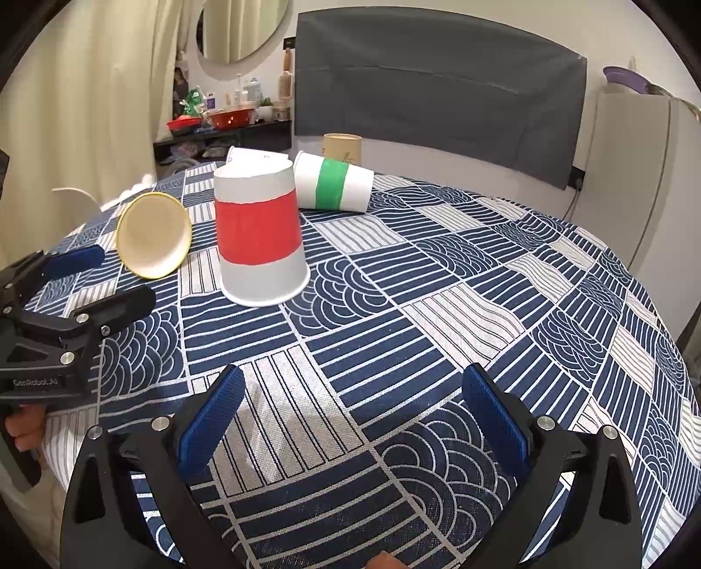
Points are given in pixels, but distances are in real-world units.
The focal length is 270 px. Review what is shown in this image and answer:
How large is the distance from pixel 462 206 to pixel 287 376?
36.9 cm

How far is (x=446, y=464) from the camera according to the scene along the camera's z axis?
0.105 m

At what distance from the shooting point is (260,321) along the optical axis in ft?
0.567

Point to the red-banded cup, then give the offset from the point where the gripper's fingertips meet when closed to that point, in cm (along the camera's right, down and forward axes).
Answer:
(261,239), offset (-5.6, -6.9, 3.1)

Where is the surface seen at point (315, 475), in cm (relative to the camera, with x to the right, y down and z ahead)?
(-1.5, 8.3, 10.0)

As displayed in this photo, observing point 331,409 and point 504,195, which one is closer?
point 331,409

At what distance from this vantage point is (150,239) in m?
0.191

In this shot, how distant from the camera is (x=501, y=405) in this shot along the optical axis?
0.244ft

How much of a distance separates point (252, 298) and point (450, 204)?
334 mm

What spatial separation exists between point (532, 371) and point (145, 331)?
0.275m

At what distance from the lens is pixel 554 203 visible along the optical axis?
809 mm

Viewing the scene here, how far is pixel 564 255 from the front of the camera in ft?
0.974

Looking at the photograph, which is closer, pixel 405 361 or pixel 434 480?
pixel 434 480

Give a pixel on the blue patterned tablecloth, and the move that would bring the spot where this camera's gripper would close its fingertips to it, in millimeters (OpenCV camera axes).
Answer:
[460, 315], offset (82, -18, 60)

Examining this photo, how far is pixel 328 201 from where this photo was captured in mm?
295

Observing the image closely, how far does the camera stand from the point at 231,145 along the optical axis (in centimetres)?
90.0

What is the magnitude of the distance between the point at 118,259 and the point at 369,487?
1.059ft

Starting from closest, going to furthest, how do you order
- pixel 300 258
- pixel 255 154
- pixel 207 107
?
1. pixel 300 258
2. pixel 255 154
3. pixel 207 107

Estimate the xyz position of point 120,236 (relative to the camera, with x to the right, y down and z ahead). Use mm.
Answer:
(-191, -45, 161)
